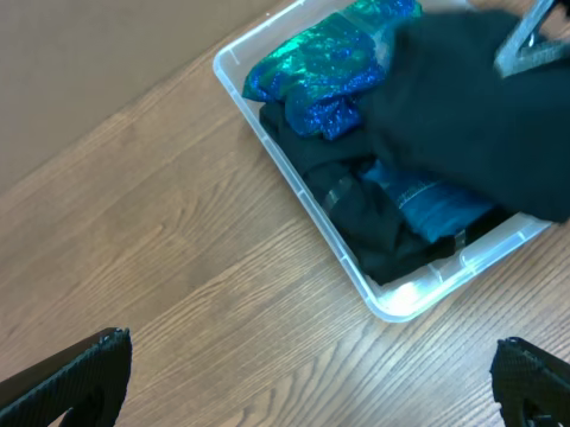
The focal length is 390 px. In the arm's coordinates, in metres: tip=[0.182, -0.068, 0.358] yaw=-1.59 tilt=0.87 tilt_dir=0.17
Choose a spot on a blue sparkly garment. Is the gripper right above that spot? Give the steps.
Blue sparkly garment: pixel (325, 65)
Where the gripper would land: (381, 369)
Error right in the picture ≈ -0.036 m
Error up in the picture ≈ 0.295 m
Picture right, in the arm's axes = (cos(yaw), sin(yaw)) = (cos(-1.59), sin(-1.59)) = (-0.019, -1.000)
Picture up, in the arm's axes = (-sin(yaw), cos(yaw)) = (1.000, -0.019)
Move = error right × picture right + error up × picture up = -0.036 × (-0.019, -1.000) + 0.295 × (1.000, -0.019) = (0.296, 0.030) m
Goal = tip + move = (0.182, -0.068) + (0.296, 0.030) = (0.478, -0.038) m
Length of the move = √(0.296² + 0.030²) = 0.298 m
Lined up (within 0.02 m)? 0.298 ≥ 0.02, so no
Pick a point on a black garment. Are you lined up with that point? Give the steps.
Black garment: pixel (512, 135)
Where the gripper would land: (381, 369)
Error right in the picture ≈ 0.111 m
Error up in the picture ≈ 0.155 m
Picture right, in the arm's axes = (cos(yaw), sin(yaw)) = (cos(-1.59), sin(-1.59)) = (-0.019, -1.000)
Picture up, in the arm's axes = (-sin(yaw), cos(yaw)) = (1.000, -0.019)
Move = error right × picture right + error up × picture up = 0.111 × (-0.019, -1.000) + 0.155 × (1.000, -0.019) = (0.153, -0.114) m
Goal = tip + move = (0.182, -0.068) + (0.153, -0.114) = (0.335, -0.182) m
Length of the move = √(0.153² + (-0.114)²) = 0.191 m
Lined up (within 0.02 m)? 0.191 ≥ 0.02, so no
